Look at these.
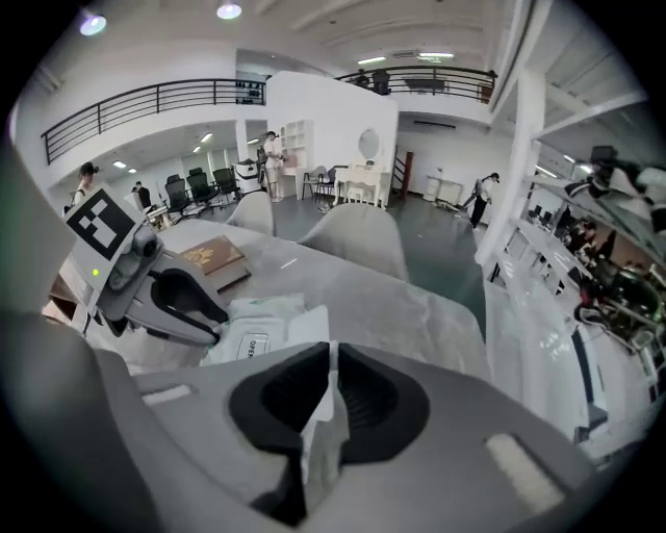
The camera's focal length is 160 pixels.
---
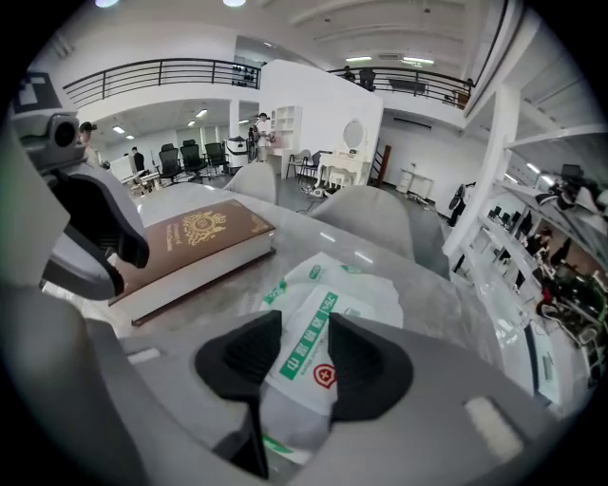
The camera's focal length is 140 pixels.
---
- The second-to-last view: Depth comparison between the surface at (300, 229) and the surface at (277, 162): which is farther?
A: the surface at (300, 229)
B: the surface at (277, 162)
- B
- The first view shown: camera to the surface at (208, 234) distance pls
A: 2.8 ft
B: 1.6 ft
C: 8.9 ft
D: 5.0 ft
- B
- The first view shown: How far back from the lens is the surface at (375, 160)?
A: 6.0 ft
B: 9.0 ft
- B
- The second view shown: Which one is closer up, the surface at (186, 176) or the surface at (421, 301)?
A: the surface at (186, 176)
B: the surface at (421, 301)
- B
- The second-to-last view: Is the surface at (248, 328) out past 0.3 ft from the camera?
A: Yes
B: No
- A
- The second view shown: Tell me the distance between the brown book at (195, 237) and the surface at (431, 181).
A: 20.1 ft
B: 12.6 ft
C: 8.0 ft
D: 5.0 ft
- A
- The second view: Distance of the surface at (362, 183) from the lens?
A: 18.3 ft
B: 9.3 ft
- B
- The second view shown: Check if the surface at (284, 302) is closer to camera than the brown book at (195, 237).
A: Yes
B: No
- A
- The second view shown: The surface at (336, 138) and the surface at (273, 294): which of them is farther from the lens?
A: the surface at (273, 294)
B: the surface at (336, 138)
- B
